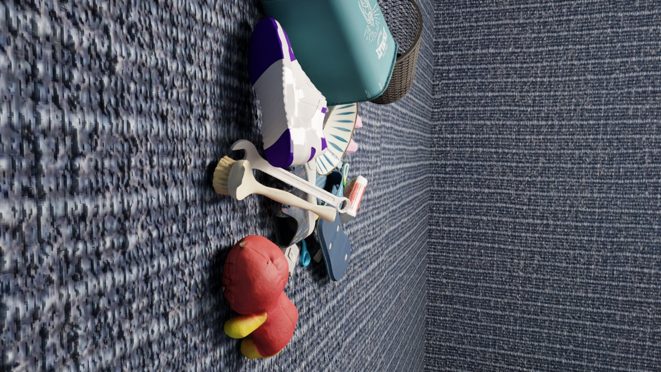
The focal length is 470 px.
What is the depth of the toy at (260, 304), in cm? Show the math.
Edge pixels: (258, 235), (262, 358)
True size across the view ≈ 19.7 cm
Apparent size = √((262 − 258)² + (358 − 235)²) = 123 px
Distance = focal length × true size / apparent size = 470 × 19.7 / 123 = 75.3 cm
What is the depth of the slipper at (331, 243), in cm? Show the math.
Edge pixels: (321, 218), (338, 280)
True size across the view ≈ 14.8 cm
Apparent size = √((338 − 321)² + (280 − 218)²) = 64 px
Distance = focal length × true size / apparent size = 470 × 14.8 / 64 = 108.7 cm
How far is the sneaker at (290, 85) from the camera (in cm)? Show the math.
Edge pixels: (272, 17), (302, 164)
True size across the view ≈ 24.1 cm
Apparent size = √((302 − 272)² + (164 − 17)²) = 150 px
Distance = focal length × true size / apparent size = 470 × 24.1 / 150 = 75.5 cm
